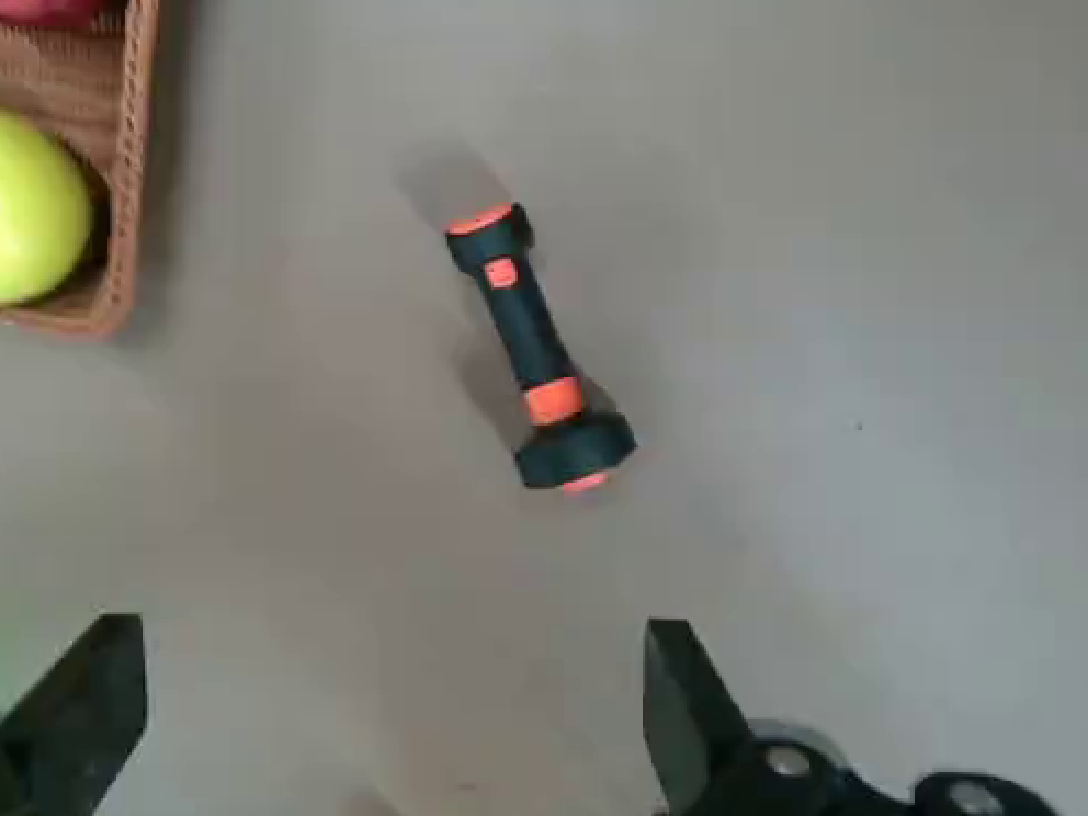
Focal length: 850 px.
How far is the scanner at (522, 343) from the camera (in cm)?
48.5
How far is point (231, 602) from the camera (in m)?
0.620
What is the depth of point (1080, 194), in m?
0.507
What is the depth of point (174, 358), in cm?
57.3
